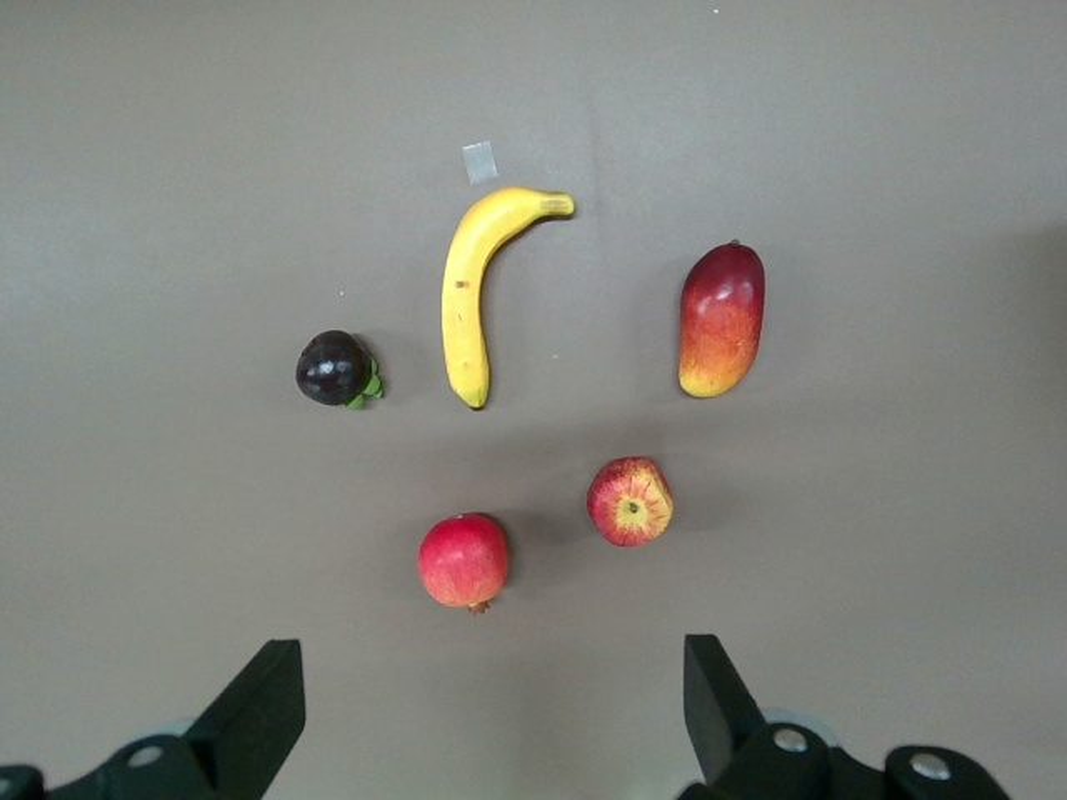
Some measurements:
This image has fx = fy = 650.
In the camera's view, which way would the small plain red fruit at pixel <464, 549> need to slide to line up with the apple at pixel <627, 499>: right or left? Right.
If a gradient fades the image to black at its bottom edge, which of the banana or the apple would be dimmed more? The apple.
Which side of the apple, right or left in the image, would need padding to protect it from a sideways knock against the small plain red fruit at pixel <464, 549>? Left.
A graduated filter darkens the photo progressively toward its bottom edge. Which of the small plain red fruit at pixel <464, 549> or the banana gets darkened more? The small plain red fruit.
